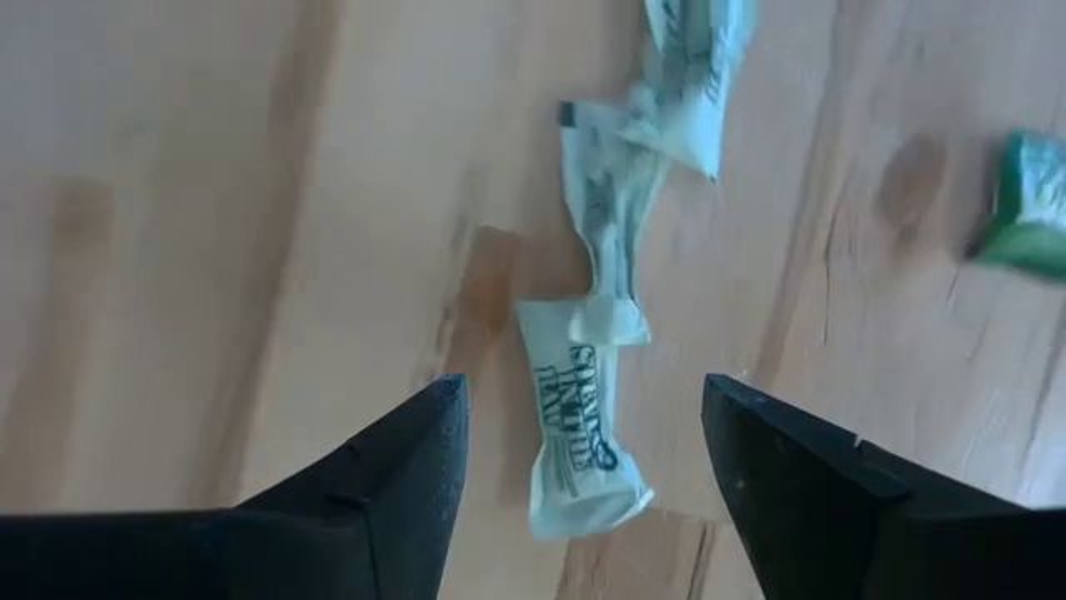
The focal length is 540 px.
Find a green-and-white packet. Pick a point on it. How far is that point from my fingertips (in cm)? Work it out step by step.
Where the fingertips would meet: pixel (592, 393), depth ≈ 10.9 cm
Green-and-white packet: pixel (590, 492), depth ≈ 13.7 cm
Ahead = object depth - fingertip depth = 13.7 - 10.9 = 2.8 cm
Right of the fingertips ≈ 0.2 cm
Down from the fingertips ≈ 3.0 cm
Distance = √(ahead² + right² + down²) = √(2.8² + 0.2² + 3.0²) = 4.1 cm
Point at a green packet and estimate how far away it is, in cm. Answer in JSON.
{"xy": [1023, 242], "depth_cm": 14.1}
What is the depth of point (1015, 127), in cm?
14.4
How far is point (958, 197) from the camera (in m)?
0.144
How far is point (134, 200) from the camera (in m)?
0.132
